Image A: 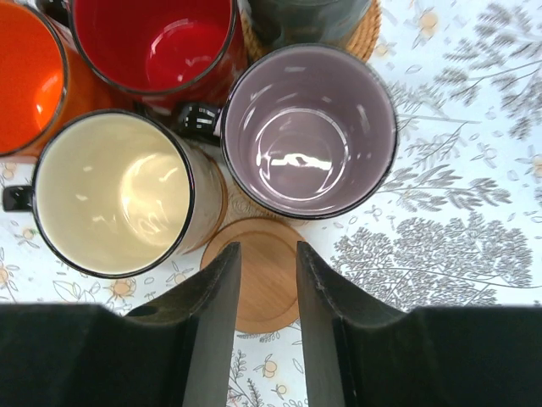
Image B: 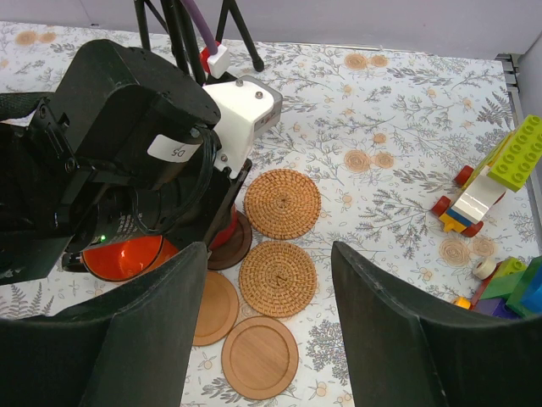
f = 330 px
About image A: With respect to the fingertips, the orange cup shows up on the left side of the frame.
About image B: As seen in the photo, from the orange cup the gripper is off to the right.
